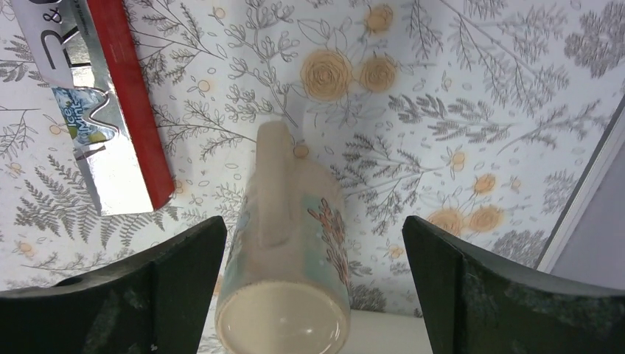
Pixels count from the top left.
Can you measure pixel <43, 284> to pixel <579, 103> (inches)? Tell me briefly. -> I get 21.4 inches.
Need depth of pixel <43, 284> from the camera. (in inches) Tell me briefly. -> The depth is 13.2 inches.
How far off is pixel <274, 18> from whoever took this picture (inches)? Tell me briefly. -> Roughly 9.1 inches from the viewpoint.
